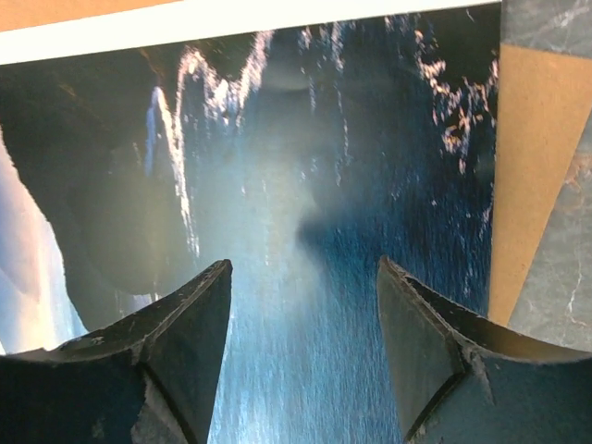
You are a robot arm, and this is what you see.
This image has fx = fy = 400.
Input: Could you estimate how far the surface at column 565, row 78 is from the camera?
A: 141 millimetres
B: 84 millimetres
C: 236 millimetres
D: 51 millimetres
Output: A: 141 millimetres
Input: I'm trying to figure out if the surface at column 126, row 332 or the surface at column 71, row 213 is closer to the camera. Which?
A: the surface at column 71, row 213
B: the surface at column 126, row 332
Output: B: the surface at column 126, row 332
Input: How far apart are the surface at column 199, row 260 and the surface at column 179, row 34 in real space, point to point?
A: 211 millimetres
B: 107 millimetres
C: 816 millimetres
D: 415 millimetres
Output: B: 107 millimetres
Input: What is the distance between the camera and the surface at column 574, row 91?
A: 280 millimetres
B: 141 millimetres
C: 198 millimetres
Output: B: 141 millimetres
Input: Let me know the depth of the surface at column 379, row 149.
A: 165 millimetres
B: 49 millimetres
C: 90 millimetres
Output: A: 165 millimetres
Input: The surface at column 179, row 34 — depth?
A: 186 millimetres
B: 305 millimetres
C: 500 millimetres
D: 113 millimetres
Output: A: 186 millimetres
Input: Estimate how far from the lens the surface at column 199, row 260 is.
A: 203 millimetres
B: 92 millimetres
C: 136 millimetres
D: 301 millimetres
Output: A: 203 millimetres
